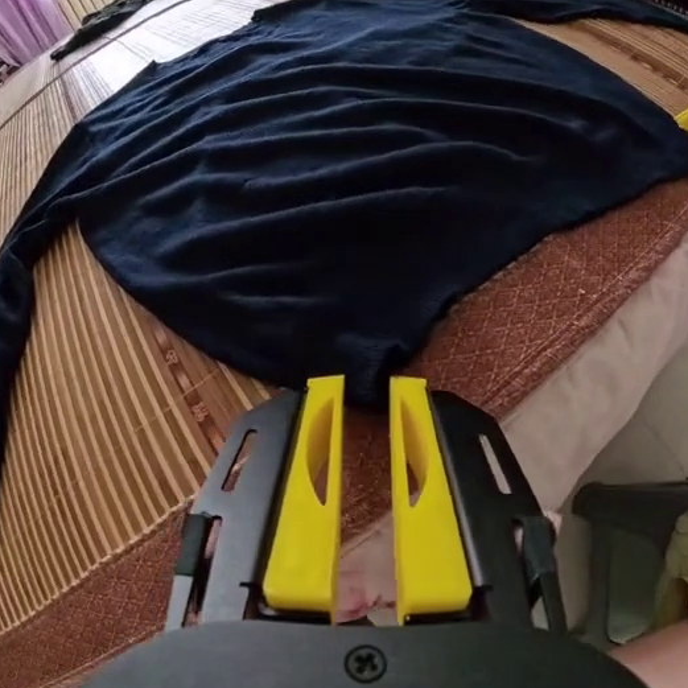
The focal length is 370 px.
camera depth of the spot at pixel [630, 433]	30in
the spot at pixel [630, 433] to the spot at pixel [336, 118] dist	39in
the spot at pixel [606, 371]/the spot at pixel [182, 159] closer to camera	the spot at pixel [606, 371]
